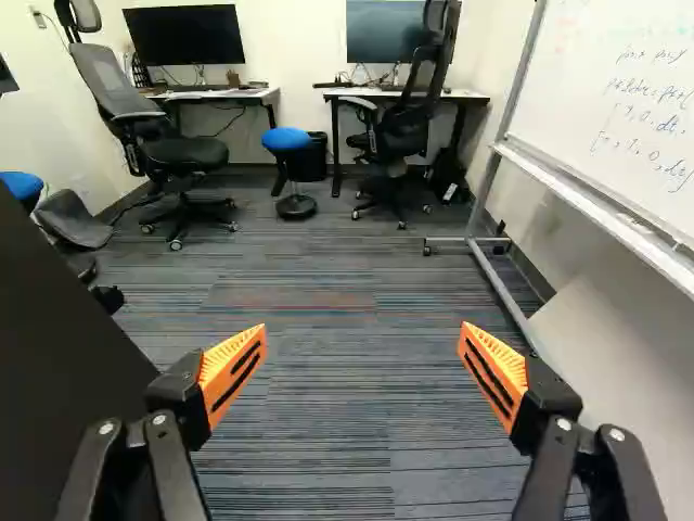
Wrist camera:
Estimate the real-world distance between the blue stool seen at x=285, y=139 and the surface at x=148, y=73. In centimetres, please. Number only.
164.9
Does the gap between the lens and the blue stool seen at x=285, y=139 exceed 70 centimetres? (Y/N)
Y.
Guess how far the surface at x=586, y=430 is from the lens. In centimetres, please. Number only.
10.4
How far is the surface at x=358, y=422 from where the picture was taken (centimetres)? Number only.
91.3
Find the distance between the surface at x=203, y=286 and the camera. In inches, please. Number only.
56.0
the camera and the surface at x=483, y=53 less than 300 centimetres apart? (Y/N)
Y.
